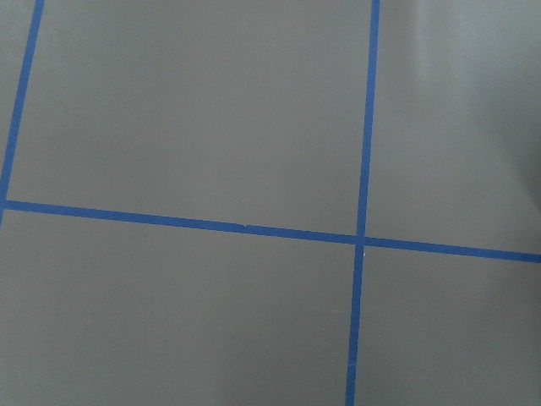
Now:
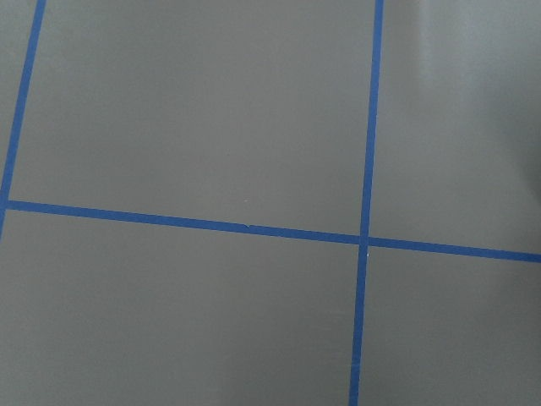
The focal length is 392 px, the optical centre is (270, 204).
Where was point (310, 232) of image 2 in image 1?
[307, 232]
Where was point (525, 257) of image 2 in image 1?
[521, 257]
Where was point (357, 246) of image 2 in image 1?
[353, 246]
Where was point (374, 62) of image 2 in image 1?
[370, 63]
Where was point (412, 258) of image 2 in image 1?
[409, 258]
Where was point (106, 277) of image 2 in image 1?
[103, 276]
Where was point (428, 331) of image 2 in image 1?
[425, 331]
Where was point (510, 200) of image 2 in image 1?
[507, 201]
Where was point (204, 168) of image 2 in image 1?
[201, 168]
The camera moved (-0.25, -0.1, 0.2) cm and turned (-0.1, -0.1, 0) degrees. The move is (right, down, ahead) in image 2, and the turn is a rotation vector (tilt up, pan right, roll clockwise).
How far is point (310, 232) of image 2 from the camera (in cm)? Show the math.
In image 1: (307, 232)
Lens distortion: small
Without the rotation = (307, 232) rotated by (0.1, 0.1, 0) degrees = (308, 231)
Disparity in x = 308 - 310 = -2 px, too small to triangulate
Depth: about 44.5 cm
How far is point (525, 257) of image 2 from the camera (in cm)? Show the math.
In image 1: (521, 257)
Lens distortion: small
Without the rotation = (521, 257) rotated by (0.1, 0.1, 0) degrees = (522, 256)
Disparity in x = 522 - 525 = -3 px, too small to triangulate
Depth: about 45.6 cm
